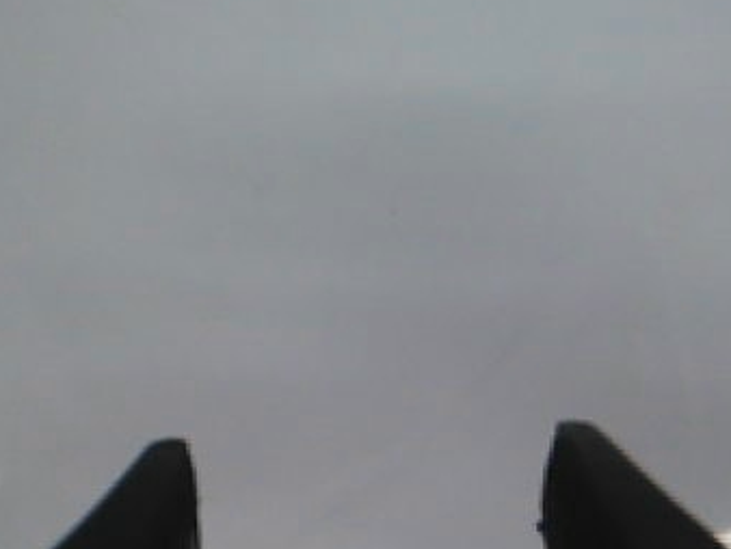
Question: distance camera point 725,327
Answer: 251 mm

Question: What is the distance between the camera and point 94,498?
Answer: 289 mm

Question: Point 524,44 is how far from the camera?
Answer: 262 mm

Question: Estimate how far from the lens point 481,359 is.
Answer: 264 mm

